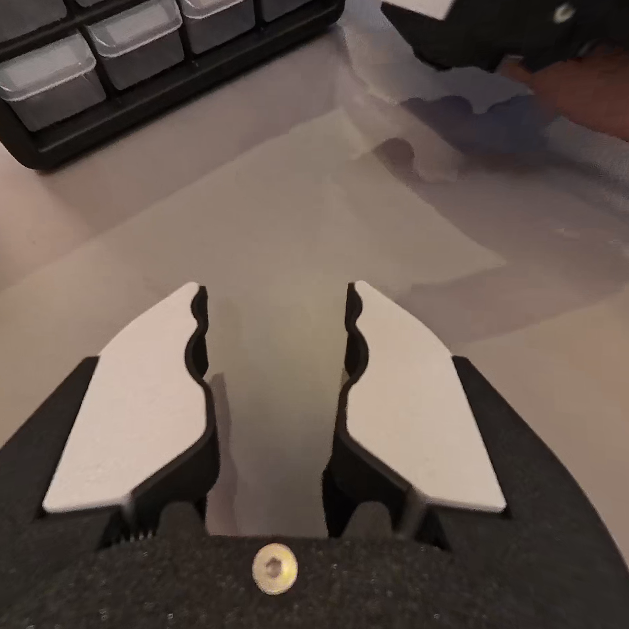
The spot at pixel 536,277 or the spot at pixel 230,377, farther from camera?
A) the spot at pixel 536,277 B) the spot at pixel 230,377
A
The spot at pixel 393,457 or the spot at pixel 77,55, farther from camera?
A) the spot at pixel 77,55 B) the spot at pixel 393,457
A
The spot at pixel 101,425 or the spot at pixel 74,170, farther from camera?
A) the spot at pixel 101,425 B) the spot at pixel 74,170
B
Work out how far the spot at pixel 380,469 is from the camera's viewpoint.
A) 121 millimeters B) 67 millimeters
B
